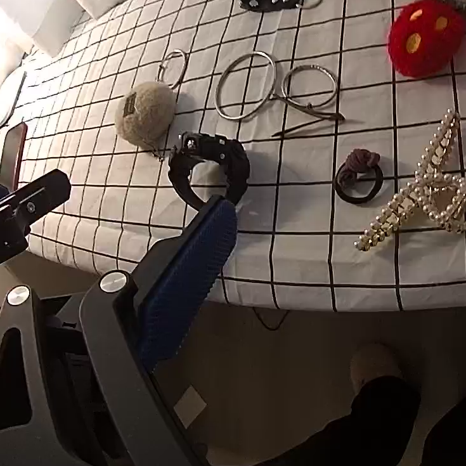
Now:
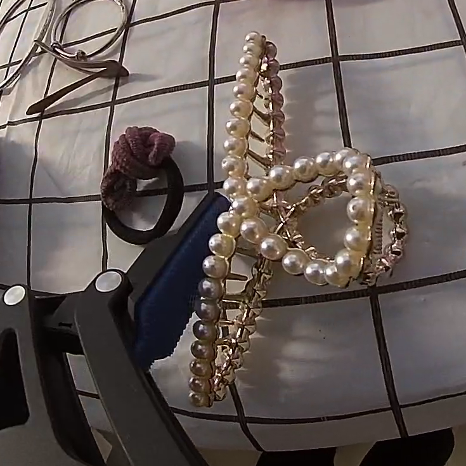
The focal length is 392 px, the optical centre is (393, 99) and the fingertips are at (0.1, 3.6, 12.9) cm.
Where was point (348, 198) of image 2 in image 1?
[454, 193]
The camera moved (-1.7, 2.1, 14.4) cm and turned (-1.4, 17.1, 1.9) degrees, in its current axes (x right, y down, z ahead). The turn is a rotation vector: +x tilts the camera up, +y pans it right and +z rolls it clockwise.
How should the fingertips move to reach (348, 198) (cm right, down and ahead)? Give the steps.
In image 1: (454, 193)
Lens distortion: too large to triangulate
Depth: about 11.2 cm
Right of the camera = (x - centre x) * depth / focal length = (348 - 393) * 11.2 / 392 = -1.3 cm
Down from the camera = (y - centre y) * depth / focal length = (198 - 99) * 11.2 / 392 = 2.8 cm
Offset = (right, down, depth) - fingertips = (-1.3, 2.8, 11.2) - (0.1, 3.6, 12.9) = (-1.4, -0.8, -1.7) cm
Between the fingers? maybe
